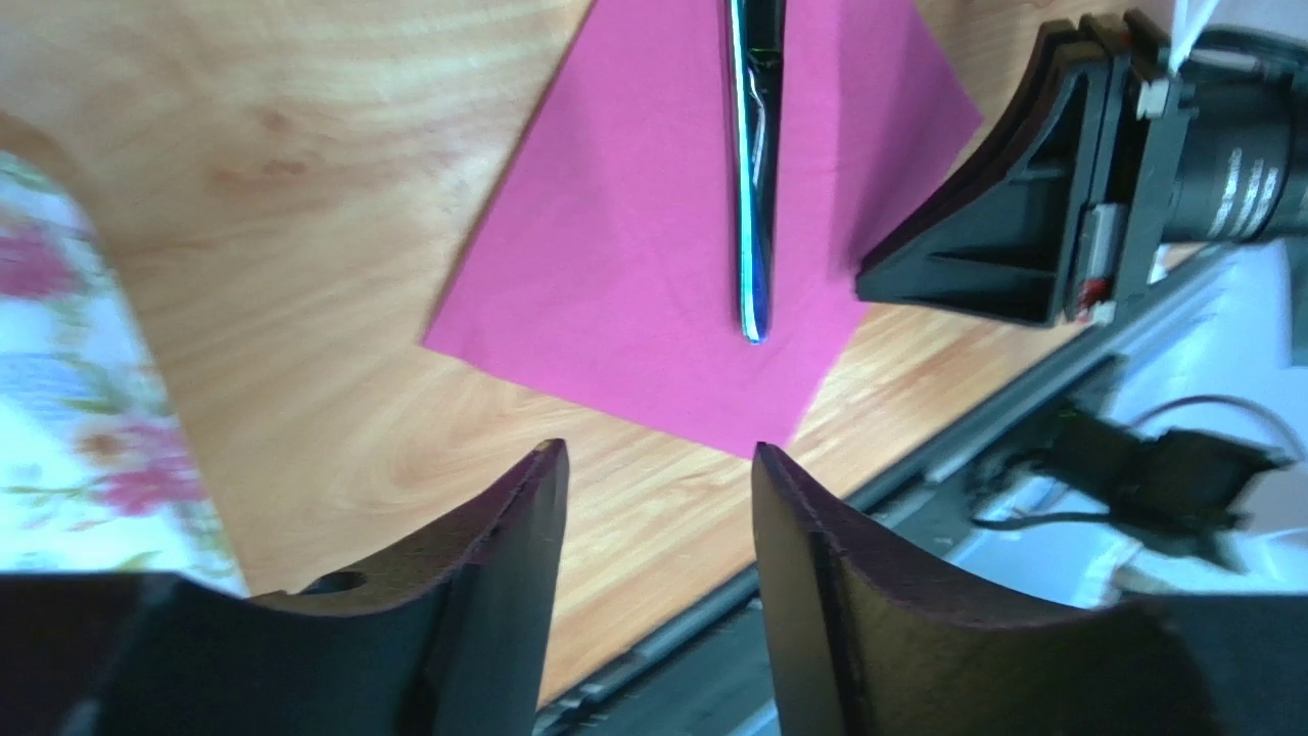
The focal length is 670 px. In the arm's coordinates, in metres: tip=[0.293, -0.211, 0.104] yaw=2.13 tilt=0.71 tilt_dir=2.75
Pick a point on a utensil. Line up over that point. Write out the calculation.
Utensil: at (756, 184)
Going straight down, the gripper lands at: (496, 317)
Offset right in the image ≈ 0.105 m
Offset up in the image ≈ 0.034 m
Image right, in the arm's axes = (cos(yaw), sin(yaw)) = (cos(2.13), sin(2.13)) = (-0.531, 0.848)
Image up, in the arm's axes = (-sin(yaw), cos(yaw)) = (-0.848, -0.531)
Move = offset right × image right + offset up × image up = 0.105 × (-0.531, 0.848) + 0.034 × (-0.848, -0.531) = (-0.085, 0.071) m
Target = tip + move = (0.293, -0.211) + (-0.085, 0.071) = (0.208, -0.140) m
Distance to move = √((-0.085)² + 0.071²) = 0.111 m
Lined up to begin with (within 0.02 m)? 0.111 ≥ 0.02, so no
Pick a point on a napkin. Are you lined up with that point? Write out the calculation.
Napkin: at (646, 261)
Going straight down, the gripper lands at: (496, 317)
Offset right in the image ≈ 0.059 m
Offset up in the image ≈ 0.009 m
Image right, in the arm's axes = (cos(yaw), sin(yaw)) = (cos(2.13), sin(2.13)) = (-0.531, 0.848)
Image up, in the arm's axes = (-sin(yaw), cos(yaw)) = (-0.848, -0.531)
Move = offset right × image right + offset up × image up = 0.059 × (-0.531, 0.848) + 0.009 × (-0.848, -0.531) = (-0.039, 0.045) m
Target = tip + move = (0.293, -0.211) + (-0.039, 0.045) = (0.254, -0.166) m
Distance to move = √((-0.039)² + 0.045²) = 0.060 m
Lined up (within 0.02 m)? 0.060 ≥ 0.02, so no
